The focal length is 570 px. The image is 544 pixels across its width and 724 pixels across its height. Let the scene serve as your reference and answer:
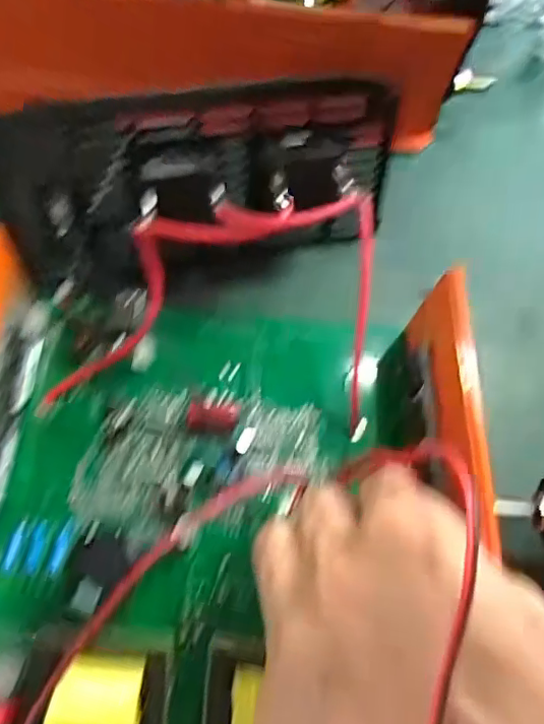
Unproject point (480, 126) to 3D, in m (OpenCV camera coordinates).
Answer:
(0.126, -0.145, 0.352)

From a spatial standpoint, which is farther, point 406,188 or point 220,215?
point 406,188

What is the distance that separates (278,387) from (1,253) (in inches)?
5.14

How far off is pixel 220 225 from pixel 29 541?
147 millimetres

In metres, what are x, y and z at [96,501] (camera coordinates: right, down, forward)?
(-0.073, 0.057, 0.236)

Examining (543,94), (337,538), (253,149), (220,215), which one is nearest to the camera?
(337,538)

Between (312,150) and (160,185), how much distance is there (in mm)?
74

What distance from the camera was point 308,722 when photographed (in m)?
0.141

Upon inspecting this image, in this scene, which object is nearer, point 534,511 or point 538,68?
point 534,511

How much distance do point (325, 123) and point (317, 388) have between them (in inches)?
4.74

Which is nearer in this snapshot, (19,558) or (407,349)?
(19,558)

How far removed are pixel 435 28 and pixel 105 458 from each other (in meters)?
0.260

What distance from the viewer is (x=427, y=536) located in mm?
147

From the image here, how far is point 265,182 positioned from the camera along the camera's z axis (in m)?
0.264

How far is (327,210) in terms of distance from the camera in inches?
9.04

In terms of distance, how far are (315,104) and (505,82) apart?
0.169 m

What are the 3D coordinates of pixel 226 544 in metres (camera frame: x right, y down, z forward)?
(-0.019, 0.073, 0.237)

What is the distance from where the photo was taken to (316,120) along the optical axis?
0.253m

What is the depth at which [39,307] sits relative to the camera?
0.257 m

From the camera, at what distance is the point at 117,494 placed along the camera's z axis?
237 mm

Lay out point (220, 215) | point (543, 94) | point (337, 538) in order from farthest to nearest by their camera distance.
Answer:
point (543, 94), point (220, 215), point (337, 538)

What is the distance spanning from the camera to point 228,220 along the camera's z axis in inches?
8.82

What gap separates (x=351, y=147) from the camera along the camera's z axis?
26.6 centimetres
